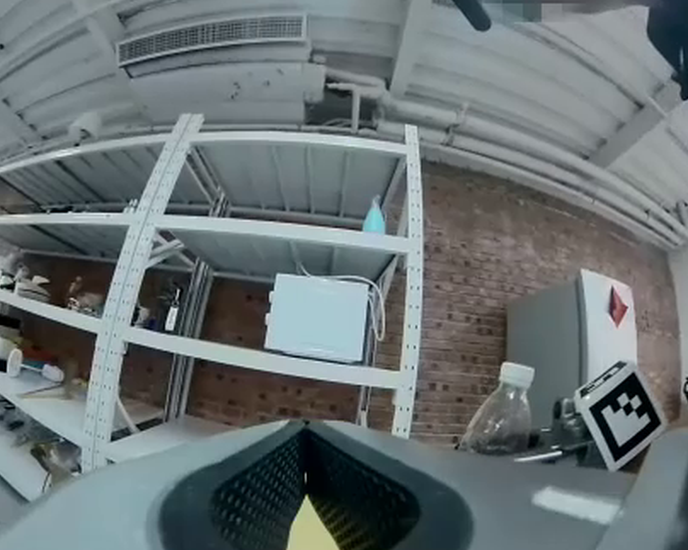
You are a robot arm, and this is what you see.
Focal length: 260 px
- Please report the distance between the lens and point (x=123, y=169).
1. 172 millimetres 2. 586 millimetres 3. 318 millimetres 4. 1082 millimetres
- 4. 1082 millimetres
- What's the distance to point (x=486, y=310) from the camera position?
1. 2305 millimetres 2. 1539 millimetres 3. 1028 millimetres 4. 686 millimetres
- 2. 1539 millimetres
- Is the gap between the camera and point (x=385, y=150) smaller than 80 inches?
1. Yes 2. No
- 1. Yes
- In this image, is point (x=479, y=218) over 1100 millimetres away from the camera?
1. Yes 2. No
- 1. Yes
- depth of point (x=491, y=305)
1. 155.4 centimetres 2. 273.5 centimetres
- 1. 155.4 centimetres
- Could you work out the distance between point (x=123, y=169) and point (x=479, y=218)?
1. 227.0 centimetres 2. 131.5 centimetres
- 1. 227.0 centimetres
